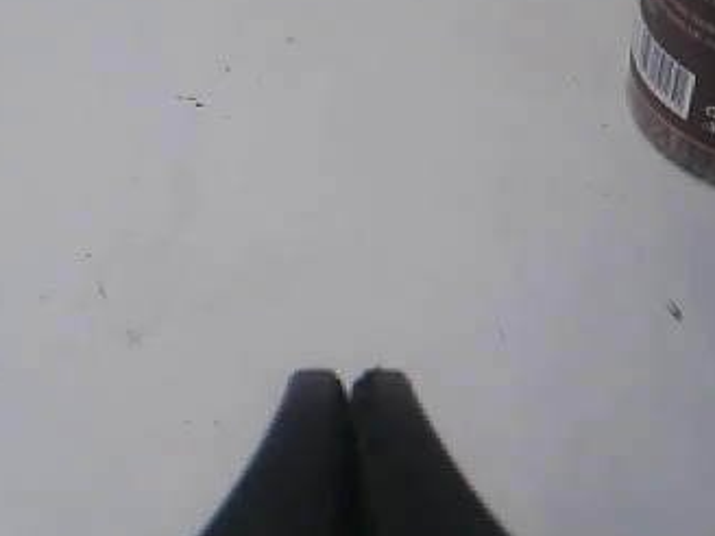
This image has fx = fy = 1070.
Find the distance between the spot at (338, 443) and the camera. In cm, please. Round it. -> 10
Is the spot at (29, 515) nearer than 57 centimetres to the camera or not? (Y/N) -> Y
Quick check: how far is the spot at (269, 184) from the spot at (29, 515) (cm)? Round it. -> 10
I'm wondering how far the spot at (75, 242) is from the spot at (447, 506). In cm, please. Round it. -> 21
Checking: how far is the spot at (552, 330) from the spot at (338, 443) (cm)? Round it. -> 17
From the camera's point of view, is the spot at (75, 242) more than 20 centimetres away? (Y/N) -> Y
Tell me the distance between the camera and the spot at (552, 330). In cm, please. Round it. -> 26
